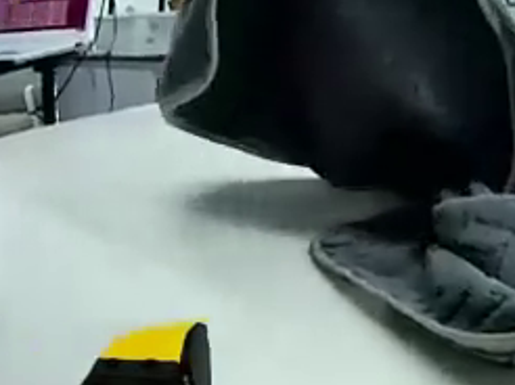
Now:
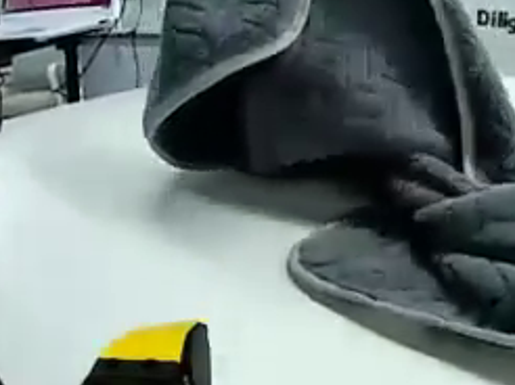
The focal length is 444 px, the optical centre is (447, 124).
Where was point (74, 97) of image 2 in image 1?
[50, 119]
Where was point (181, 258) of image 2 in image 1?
[164, 271]
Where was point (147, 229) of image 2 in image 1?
[131, 245]
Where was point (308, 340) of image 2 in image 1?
[285, 342]
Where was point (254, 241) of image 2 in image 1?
[232, 255]
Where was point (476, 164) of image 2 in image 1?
moved
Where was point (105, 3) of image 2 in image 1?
[80, 25]
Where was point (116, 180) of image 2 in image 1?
[99, 200]
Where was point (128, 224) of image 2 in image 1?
[113, 241]
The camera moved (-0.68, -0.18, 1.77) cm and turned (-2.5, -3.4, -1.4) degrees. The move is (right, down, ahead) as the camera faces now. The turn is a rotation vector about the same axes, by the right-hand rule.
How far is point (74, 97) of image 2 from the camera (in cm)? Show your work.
In image 1: (50, 119)
Lens distortion: too large to triangulate
Depth by eye: about 71.2 cm
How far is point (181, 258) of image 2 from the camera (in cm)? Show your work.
In image 1: (164, 271)
Lens distortion: too large to triangulate
Depth by eye: about 21.8 cm
